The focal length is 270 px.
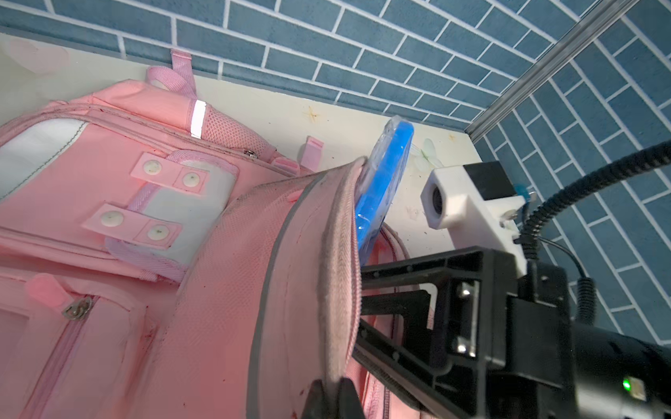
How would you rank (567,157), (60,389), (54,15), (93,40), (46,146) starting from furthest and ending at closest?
(567,157) > (93,40) > (54,15) > (46,146) > (60,389)

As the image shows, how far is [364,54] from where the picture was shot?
493 mm

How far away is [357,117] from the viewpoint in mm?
532

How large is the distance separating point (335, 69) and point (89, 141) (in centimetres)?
38.3

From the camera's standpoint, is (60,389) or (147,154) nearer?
(60,389)

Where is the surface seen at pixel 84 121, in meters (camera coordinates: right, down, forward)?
(-0.228, -0.074, 0.245)

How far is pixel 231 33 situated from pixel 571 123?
68.8cm

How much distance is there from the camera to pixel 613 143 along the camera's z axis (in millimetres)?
543

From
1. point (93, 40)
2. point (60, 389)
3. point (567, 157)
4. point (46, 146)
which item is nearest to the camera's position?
point (60, 389)

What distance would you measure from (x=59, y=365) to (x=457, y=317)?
219 millimetres

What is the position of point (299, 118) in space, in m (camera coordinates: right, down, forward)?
(-0.061, -0.137, 0.456)

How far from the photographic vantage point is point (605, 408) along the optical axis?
0.333 ft

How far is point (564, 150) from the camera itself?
1.991ft

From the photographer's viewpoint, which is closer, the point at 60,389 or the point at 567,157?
the point at 60,389

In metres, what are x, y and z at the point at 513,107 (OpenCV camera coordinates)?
(0.442, -0.232, 0.699)

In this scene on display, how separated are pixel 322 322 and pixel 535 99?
2.591 ft

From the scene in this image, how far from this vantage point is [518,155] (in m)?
0.686

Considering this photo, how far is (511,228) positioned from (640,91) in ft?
2.027

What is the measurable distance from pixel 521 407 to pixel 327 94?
53.4cm

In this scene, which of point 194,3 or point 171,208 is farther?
point 194,3

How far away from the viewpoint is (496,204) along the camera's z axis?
15.9cm

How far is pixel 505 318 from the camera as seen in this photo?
3.92 inches

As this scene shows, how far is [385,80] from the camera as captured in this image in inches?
21.82
